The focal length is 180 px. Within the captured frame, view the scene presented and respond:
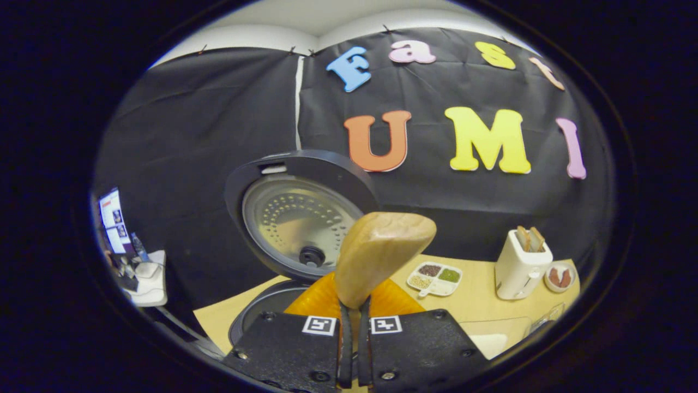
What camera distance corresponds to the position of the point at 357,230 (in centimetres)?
8.1

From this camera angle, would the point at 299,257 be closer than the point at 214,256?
Yes

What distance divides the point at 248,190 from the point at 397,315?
20.6 cm

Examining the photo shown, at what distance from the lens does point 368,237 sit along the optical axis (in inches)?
2.86

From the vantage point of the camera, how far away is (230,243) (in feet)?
2.576

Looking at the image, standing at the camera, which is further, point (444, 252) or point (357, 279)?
point (444, 252)

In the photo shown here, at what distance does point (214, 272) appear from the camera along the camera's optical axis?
672mm

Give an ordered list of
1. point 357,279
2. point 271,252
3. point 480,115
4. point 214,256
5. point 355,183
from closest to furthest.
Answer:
point 357,279 → point 355,183 → point 271,252 → point 480,115 → point 214,256

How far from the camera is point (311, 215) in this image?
20.6 centimetres

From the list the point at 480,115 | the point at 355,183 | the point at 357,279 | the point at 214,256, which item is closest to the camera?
the point at 357,279

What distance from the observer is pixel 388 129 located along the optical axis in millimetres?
714

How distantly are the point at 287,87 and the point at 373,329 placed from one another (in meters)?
1.204

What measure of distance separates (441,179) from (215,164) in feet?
3.620

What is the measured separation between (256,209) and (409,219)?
200mm

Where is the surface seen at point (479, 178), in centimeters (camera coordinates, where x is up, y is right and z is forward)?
(9.9, 50.4, 55.2)

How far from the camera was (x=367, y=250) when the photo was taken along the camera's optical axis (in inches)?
2.89

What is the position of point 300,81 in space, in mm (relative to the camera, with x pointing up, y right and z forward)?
(898, -337, 870)

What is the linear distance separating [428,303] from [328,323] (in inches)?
17.58

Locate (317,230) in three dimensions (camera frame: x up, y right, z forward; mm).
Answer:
(-43, -43, 219)

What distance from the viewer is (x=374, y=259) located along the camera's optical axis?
0.075 m

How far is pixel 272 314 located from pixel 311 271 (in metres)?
0.207

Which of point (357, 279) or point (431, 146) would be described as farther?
point (431, 146)

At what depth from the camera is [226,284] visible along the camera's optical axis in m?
0.714
